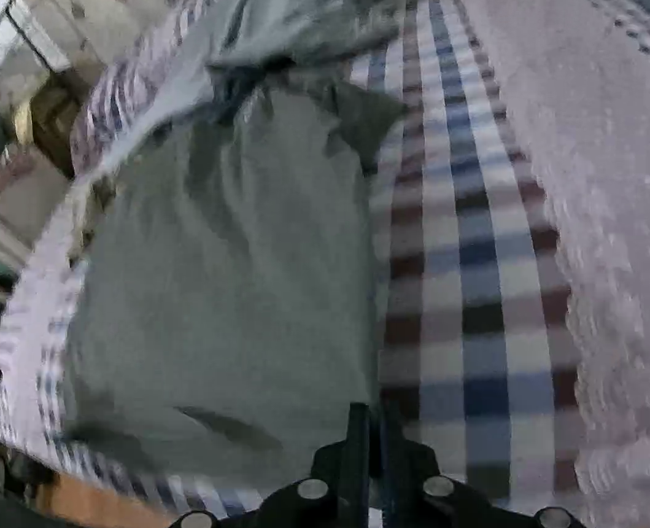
Q1. Okay, the surface at column 78, row 124 versus the shirt at column 220, row 282: which one's closer to the camera?
A1. the shirt at column 220, row 282

Q2. how much further is the surface at column 147, row 382 than the surface at column 537, row 282 from the cam
Measure in meters.
A2. 0.109 metres

Q3. How far from the camera would you say the surface at column 566, row 244 is? Measure in meters.
A3. 0.201 metres

Q4. Of the surface at column 227, row 27 and the surface at column 598, row 73, which is a longer way from the camera?
A4. the surface at column 227, row 27

Q5. What distance separates the surface at column 574, row 358 from the camera? Measure in meters.
A5. 0.165 metres

Q6. Now find how far the surface at column 537, row 282 is from the shirt at column 220, row 282. Measure in meters.
A6. 0.247 metres

